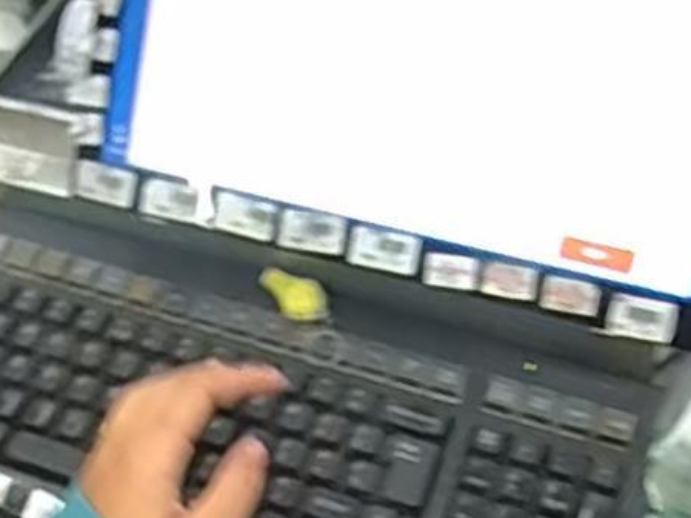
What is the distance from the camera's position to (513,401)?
521mm

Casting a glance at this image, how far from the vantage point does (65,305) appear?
564mm

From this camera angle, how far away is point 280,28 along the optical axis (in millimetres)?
552

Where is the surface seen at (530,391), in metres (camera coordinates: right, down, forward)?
(0.094, 0.067, 0.525)

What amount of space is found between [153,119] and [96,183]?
4.5 cm

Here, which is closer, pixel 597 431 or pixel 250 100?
pixel 597 431

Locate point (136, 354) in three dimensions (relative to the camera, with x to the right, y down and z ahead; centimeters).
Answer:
(-11.0, 5.0, 54.3)

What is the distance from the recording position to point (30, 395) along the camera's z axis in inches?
20.83

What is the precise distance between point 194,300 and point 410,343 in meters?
0.119

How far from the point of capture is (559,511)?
0.487 meters

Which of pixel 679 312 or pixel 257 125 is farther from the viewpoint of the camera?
pixel 257 125

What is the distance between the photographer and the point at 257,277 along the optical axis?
0.569m

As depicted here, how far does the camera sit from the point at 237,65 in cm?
55.5

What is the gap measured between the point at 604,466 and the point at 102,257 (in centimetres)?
29.5

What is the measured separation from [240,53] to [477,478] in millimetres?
253

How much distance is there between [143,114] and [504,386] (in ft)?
0.768

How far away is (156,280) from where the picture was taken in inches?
22.49

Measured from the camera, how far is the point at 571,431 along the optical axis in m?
0.513

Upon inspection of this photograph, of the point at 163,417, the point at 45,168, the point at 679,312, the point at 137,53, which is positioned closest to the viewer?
the point at 163,417

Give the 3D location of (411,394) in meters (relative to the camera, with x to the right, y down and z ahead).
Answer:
(0.034, 0.069, 0.527)

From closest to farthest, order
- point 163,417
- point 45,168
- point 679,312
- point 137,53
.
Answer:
point 163,417 → point 679,312 → point 137,53 → point 45,168

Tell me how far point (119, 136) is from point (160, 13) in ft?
0.220

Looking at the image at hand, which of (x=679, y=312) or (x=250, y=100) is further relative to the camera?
(x=250, y=100)
